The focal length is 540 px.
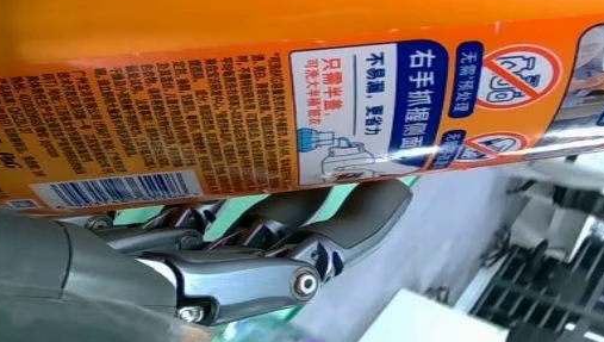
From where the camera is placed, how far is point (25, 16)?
93 mm

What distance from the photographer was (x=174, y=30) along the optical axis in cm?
9.8

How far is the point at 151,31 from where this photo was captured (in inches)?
3.83

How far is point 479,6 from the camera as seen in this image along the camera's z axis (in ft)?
0.339

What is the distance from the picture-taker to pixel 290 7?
0.099 metres

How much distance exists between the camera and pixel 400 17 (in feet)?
0.335

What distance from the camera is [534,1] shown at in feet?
0.343

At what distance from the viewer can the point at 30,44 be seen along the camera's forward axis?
95mm
